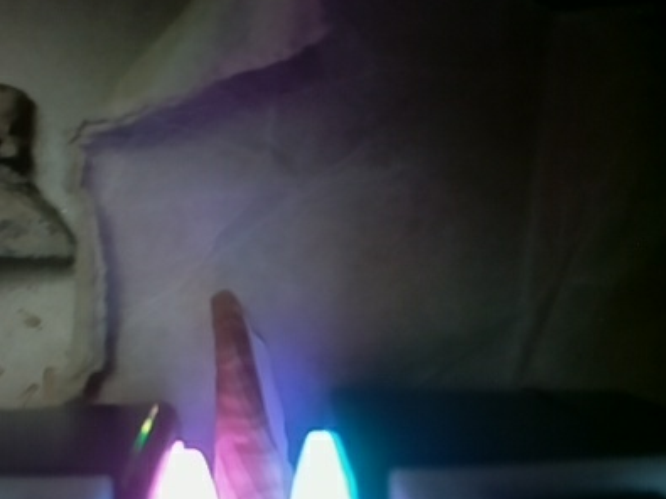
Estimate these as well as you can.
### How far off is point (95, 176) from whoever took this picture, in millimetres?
60

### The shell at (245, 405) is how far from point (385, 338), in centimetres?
1.8

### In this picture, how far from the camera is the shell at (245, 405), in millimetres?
64

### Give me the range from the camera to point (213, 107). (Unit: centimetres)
6.1

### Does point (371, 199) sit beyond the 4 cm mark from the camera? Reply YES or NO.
YES

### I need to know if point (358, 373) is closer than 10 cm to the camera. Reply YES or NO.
YES

